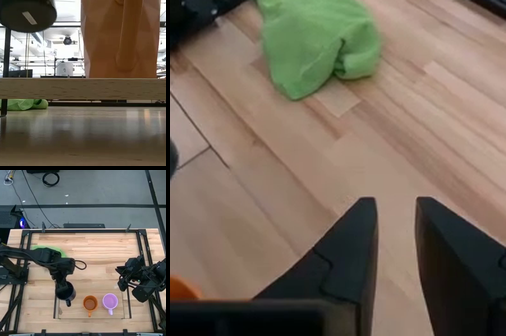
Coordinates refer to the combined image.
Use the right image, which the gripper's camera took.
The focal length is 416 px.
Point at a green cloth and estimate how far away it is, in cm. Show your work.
Location: (315, 31)
Edge pixels: (260, 45), (367, 9)
Size in pixels = sqrt((367 - 260)^2 + (45 - 9)^2) = 113 px
Physical size ≈ 16.6 cm
Depth = focal length * physical size / size in pixels = 416 * 16.6 / 113 = 61.1 cm
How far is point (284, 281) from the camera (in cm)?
6.4
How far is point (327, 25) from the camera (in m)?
0.59
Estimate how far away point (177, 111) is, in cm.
58.8
